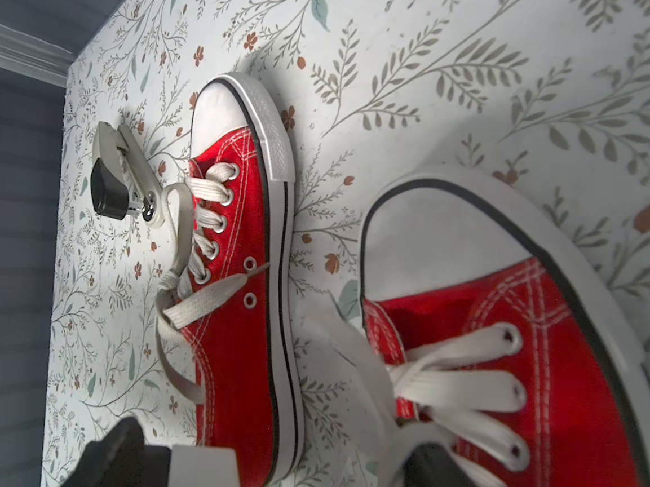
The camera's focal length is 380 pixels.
**Question:** Approach-axis distance from fingertips to the red canvas shoe at 481,292, please. In meters, please.
**Answer:** 0.056

**Question:** In the left-right direction, how far is the red canvas shoe at 481,292 from the fingers (meters)? Use signs: + is right.
**Answer:** 0.079

